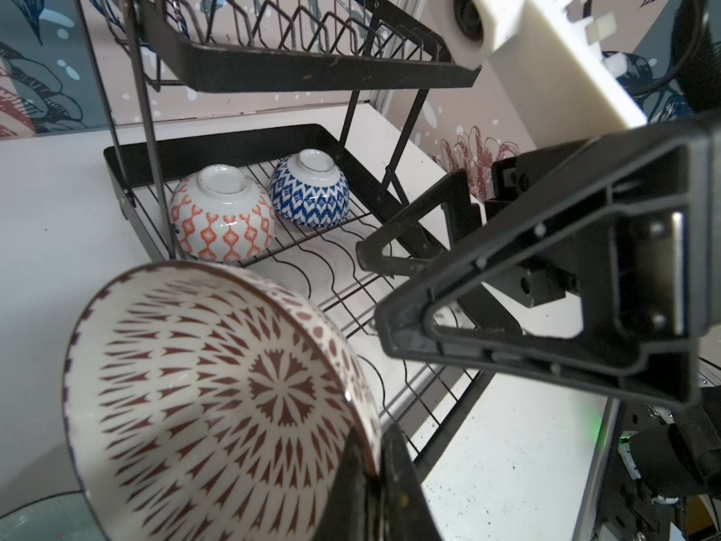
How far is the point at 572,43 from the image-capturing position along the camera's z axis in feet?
0.32

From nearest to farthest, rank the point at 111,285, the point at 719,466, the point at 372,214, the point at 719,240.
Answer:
the point at 719,240 < the point at 111,285 < the point at 719,466 < the point at 372,214

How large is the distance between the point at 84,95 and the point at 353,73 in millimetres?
447

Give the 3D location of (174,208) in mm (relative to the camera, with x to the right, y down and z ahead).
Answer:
(-188, -59, 314)

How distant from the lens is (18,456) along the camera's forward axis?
222mm

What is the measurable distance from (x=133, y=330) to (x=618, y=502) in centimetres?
46.5

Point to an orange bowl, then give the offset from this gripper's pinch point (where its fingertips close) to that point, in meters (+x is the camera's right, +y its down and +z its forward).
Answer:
(222, 220), offset (-0.144, -0.097, 0.219)

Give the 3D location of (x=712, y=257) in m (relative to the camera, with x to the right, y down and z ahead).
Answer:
(0.081, -0.003, 0.066)

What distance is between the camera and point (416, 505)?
65 mm

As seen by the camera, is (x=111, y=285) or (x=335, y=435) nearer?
(x=111, y=285)

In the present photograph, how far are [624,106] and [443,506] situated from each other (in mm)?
314

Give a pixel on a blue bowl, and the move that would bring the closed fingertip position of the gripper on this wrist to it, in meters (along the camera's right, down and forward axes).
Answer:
[312, 192], offset (-0.063, -0.140, 0.281)

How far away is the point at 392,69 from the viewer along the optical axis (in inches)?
8.63

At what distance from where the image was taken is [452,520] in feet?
0.90

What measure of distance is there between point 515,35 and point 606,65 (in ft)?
0.11

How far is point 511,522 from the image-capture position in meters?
0.29

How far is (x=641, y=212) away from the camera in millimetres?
69

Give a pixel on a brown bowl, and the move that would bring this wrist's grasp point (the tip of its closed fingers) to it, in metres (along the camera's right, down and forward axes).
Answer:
(213,398), offset (-0.067, 0.003, 0.039)

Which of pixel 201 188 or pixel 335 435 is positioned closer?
pixel 335 435

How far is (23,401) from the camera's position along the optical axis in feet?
0.78
